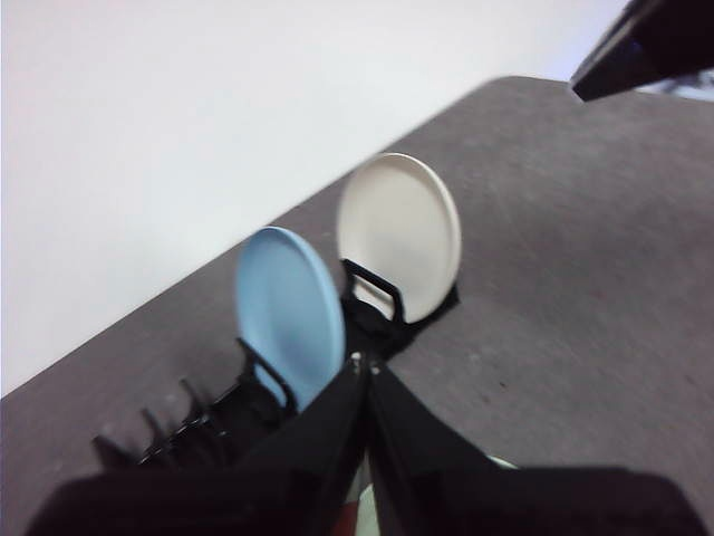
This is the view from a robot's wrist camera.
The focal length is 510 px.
- The spot at pixel (x=350, y=80) and the spot at pixel (x=468, y=382): which of them is farther from the lens?
- The spot at pixel (x=350, y=80).
- How far off is the spot at pixel (x=690, y=495) from whoever took this picture in metres?
- Around 0.399 m.
- The spot at pixel (x=683, y=139) is it farther from camera than the spot at pixel (x=326, y=465)? (yes/no)
- Yes.
- Less than 0.5 m between the lens and the spot at pixel (x=51, y=367)? (yes/no)
- No.
- Estimate the camera's range to the spot at pixel (x=257, y=200). Use metres.
- Around 0.867 m.
